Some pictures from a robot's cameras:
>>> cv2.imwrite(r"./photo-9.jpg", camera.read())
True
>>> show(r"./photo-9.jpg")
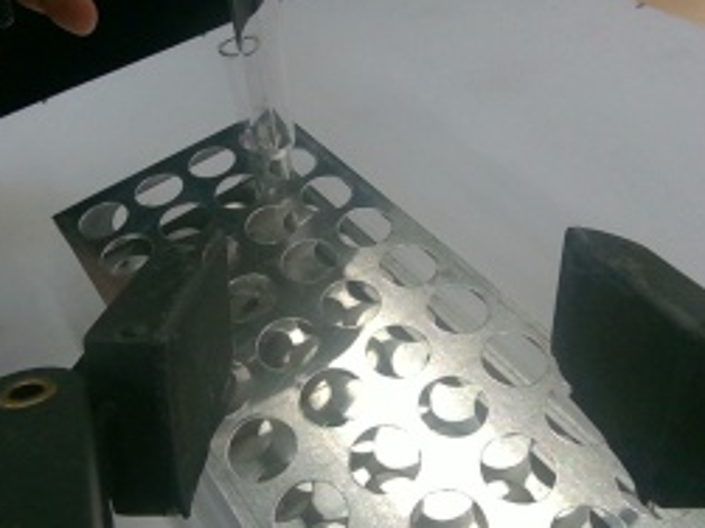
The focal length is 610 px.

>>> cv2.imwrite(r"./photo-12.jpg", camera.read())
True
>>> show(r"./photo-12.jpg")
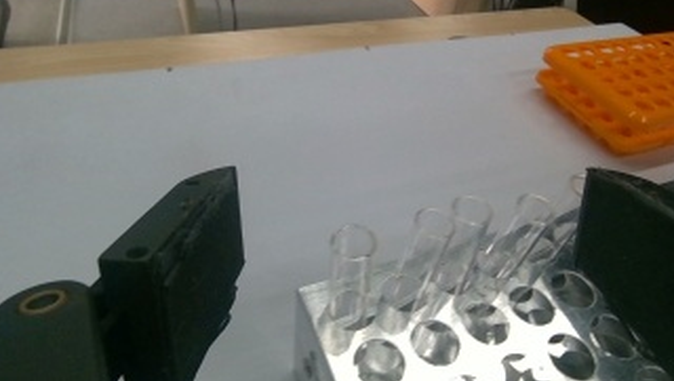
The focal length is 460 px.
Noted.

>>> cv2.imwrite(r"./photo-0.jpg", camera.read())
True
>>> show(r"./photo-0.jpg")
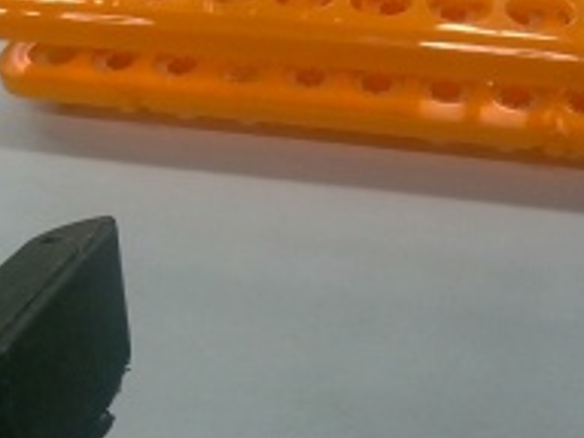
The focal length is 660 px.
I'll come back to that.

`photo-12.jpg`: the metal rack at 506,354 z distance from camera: 16.5 cm.
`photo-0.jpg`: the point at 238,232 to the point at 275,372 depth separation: 3.3 cm.
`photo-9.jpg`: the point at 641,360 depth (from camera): 7.8 cm.
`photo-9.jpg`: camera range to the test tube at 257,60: 20.2 cm.
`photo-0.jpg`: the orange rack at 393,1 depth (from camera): 20.0 cm.
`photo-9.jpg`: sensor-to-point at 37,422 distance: 6.5 cm.
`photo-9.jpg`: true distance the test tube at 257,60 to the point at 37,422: 16.1 cm.
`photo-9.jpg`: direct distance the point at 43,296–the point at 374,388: 20.7 cm.
